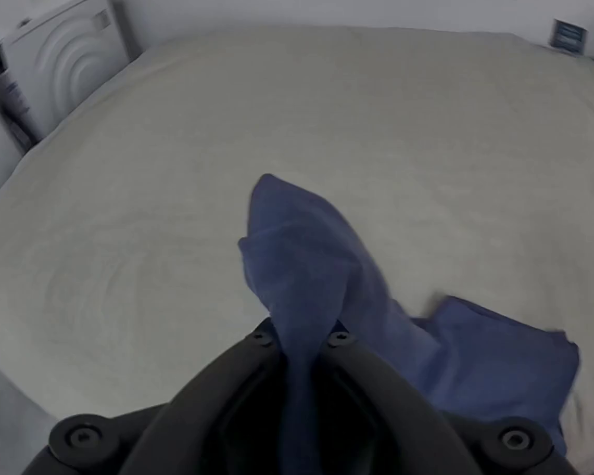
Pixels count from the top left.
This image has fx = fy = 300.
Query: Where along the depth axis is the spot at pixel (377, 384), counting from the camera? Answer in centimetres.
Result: 6.9 centimetres
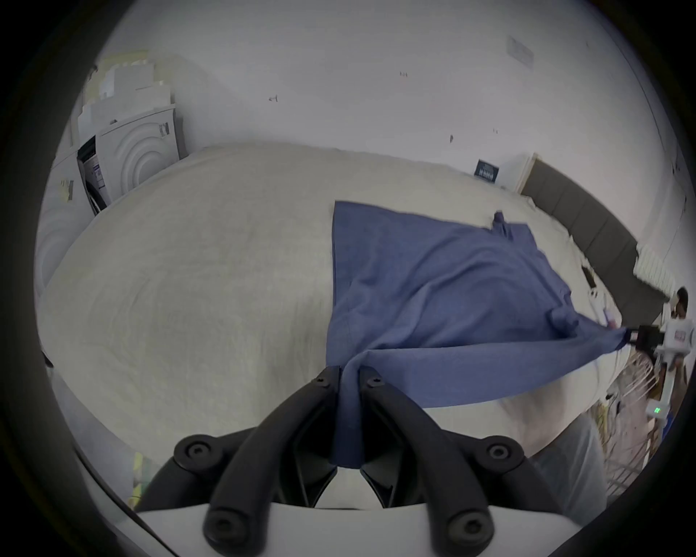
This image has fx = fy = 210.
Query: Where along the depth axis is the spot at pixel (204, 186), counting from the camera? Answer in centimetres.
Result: 45.1 centimetres
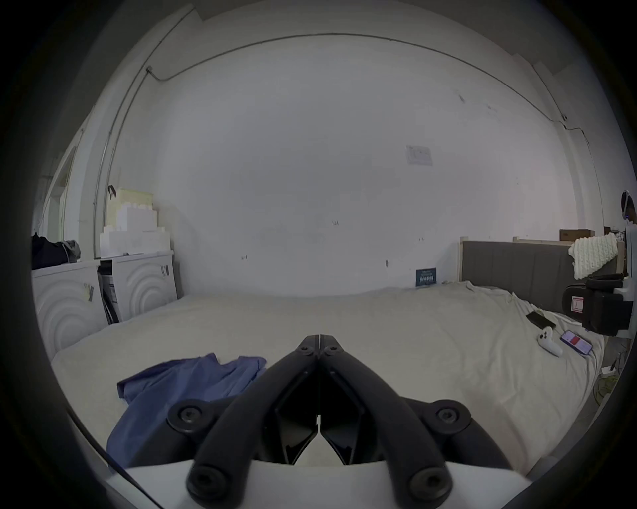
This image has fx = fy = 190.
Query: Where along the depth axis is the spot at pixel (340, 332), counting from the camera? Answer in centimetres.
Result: 65.2 centimetres
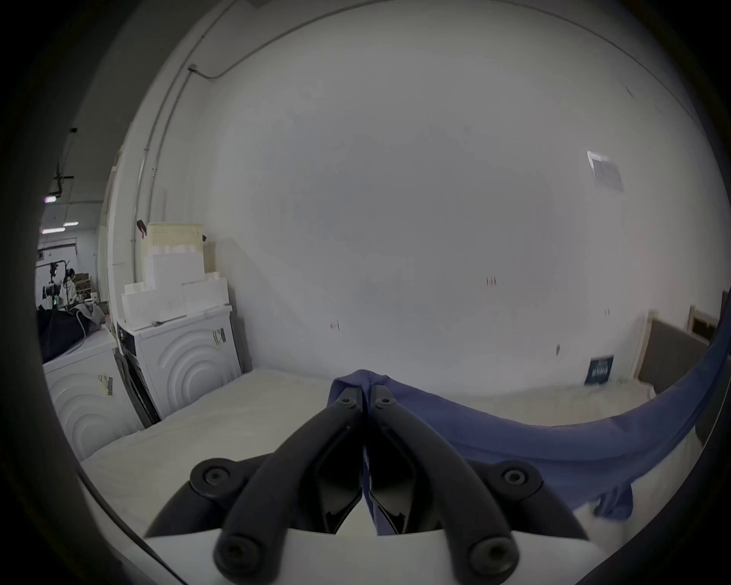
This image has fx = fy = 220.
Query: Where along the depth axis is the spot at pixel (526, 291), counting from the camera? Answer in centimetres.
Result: 66.8 centimetres
